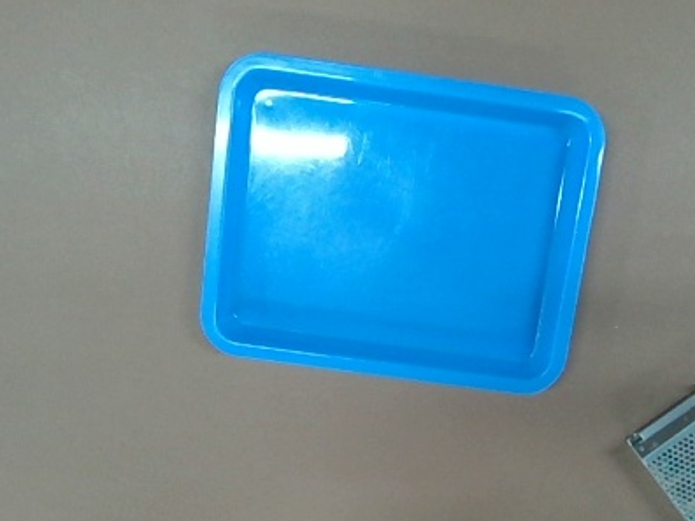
Q: Could you estimate how far the surface at (597, 183) is from the camera? In m, please.
A: about 0.581 meters
Q: Tell me how far into the scene the surface at (137, 334) sits, measured from the camera. In m, please.
A: about 0.660 meters
Q: What's the z-distance of the surface at (671, 449) from the camera? In m, please.
A: about 0.594 meters
